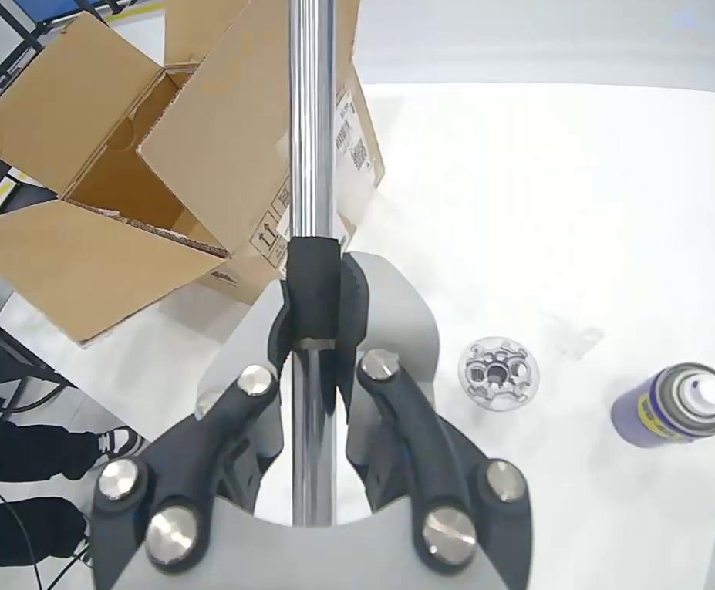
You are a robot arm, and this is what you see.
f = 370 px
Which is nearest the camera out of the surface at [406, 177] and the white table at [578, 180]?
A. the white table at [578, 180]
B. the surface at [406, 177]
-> A
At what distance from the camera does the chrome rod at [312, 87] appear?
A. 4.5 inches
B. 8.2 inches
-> A
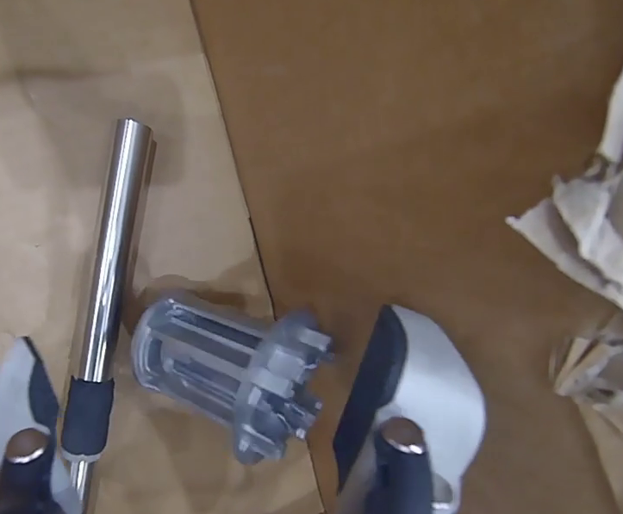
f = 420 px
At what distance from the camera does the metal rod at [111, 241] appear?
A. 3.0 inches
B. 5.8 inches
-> B
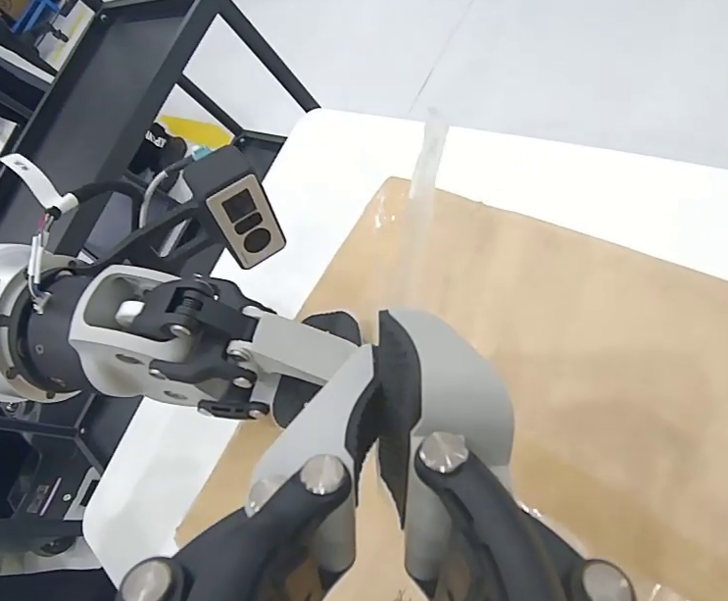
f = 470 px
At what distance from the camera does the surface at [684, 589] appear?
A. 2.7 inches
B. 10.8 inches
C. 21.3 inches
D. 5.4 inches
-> D
